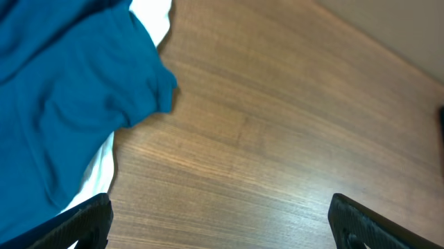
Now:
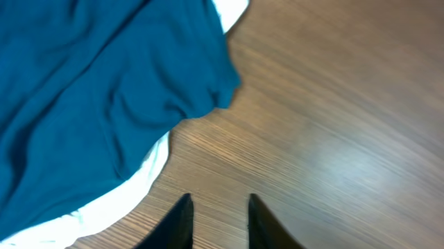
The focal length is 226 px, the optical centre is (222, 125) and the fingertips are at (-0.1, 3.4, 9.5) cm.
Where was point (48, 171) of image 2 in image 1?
out of view
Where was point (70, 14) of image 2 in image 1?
out of view
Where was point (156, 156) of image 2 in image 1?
[100, 174]
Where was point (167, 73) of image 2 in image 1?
[104, 74]
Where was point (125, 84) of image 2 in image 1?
[58, 90]
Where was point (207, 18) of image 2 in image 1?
[137, 32]
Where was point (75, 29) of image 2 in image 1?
out of view
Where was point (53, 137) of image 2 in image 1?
out of view
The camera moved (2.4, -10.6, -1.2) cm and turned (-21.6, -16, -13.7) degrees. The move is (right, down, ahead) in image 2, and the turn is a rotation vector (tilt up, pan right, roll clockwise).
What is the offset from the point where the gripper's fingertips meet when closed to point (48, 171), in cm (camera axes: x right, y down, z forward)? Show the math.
Match in image 1: out of view, so can't triangulate
Depth ≈ 25.1 cm
Right of the camera ≈ -19.7 cm
Down from the camera ≈ 5.2 cm
From the fingertips = (right, down, depth) − fingertips = (-19.7, 5.2, 25.1) − (-0.1, 3.4, 9.5) = (-19.6, 1.8, 15.6) cm
If I closed now, would that point be between the fingertips? no
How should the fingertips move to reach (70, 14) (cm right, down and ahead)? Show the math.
Match in image 1: out of view, so can't triangulate
Depth ≈ 22.1 cm
Right of the camera ≈ -15.1 cm
Down from the camera ≈ -11.0 cm
From the fingertips = (right, down, depth) − fingertips = (-15.1, -11.0, 22.1) − (-0.1, 3.4, 9.5) = (-15.0, -14.4, 12.6) cm
If I closed now, would that point be between the fingertips? no
